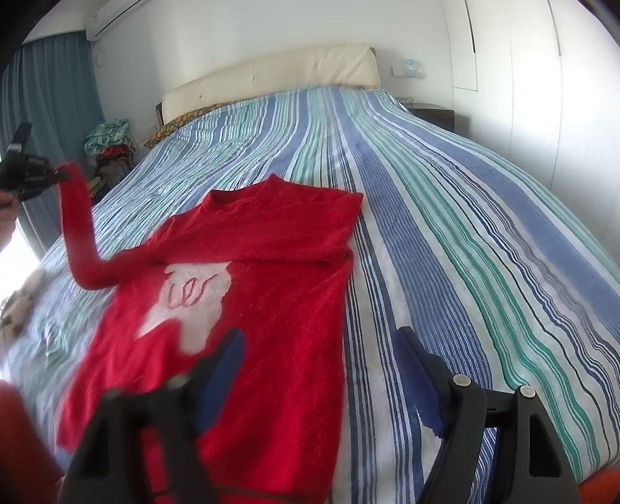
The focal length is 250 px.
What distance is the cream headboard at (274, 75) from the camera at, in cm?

It's 128.9 centimeters away.

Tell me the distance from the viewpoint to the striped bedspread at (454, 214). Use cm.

Estimated at 29.4 centimeters.

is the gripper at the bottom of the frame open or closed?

It's open, with a clear gap between the two fingers.

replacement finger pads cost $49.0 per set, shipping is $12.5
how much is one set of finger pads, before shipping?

$49.0 per set

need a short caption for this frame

Robot grippers handling a red garment on a bed

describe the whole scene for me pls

A bedroom with a large bed covered in a blue, green and white striped spread, with a cream headboard at the far end. A red garment with a pale printed patch is laid out on the bed, partly folded over, and a second gripper at the left is holding up one end of a sleeve. Dark gripper fingers show at the bottom, with white cupboard doors on the right and a blue-grey curtain on the left.

